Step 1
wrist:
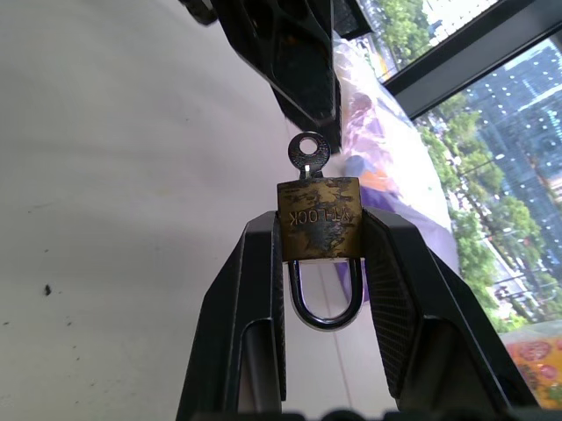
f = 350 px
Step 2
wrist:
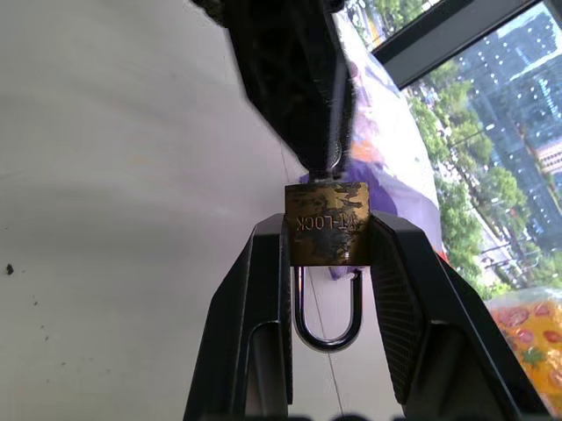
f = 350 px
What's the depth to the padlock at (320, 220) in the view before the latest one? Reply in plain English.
I'd say 9.6 cm.
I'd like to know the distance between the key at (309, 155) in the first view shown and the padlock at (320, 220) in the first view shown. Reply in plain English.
Around 2.6 cm, point to point.
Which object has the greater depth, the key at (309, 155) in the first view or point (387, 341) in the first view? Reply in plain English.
The key at (309, 155) in the first view is further.
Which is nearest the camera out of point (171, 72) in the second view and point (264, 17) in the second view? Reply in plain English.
It's point (264, 17) in the second view.
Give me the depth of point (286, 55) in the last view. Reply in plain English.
Roughly 9.1 cm from the viewpoint.
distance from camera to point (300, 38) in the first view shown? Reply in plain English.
Somewhere near 10.0 cm.
